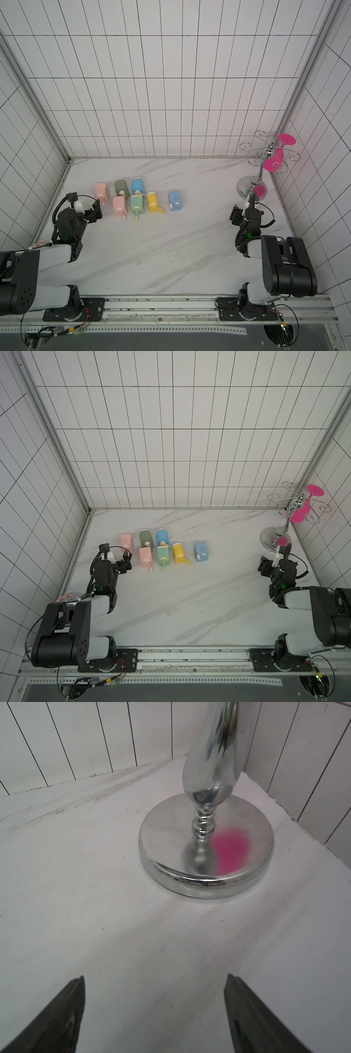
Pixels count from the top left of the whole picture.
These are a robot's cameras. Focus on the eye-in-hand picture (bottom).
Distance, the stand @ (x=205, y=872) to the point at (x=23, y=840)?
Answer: 25.4 cm
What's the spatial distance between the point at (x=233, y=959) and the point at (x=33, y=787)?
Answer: 44.6 cm
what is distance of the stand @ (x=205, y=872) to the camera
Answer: 19.3 cm
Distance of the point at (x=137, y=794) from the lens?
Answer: 32.0 cm
